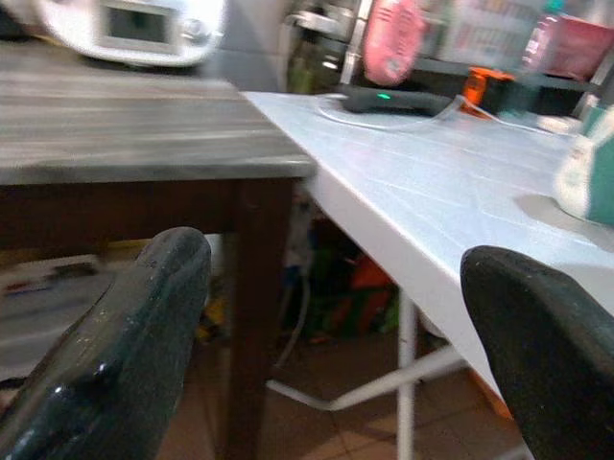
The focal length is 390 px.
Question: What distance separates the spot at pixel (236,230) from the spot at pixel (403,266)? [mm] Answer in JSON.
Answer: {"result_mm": 196}

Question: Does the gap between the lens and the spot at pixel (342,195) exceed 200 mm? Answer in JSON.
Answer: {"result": true}

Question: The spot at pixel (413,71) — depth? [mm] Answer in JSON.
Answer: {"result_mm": 813}

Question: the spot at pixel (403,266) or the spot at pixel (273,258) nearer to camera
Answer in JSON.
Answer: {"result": "spot at pixel (403,266)"}

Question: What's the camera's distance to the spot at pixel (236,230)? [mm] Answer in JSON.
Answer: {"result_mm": 418}

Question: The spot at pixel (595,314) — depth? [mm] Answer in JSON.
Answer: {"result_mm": 66}

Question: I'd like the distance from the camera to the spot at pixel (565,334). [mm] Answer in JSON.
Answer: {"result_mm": 65}

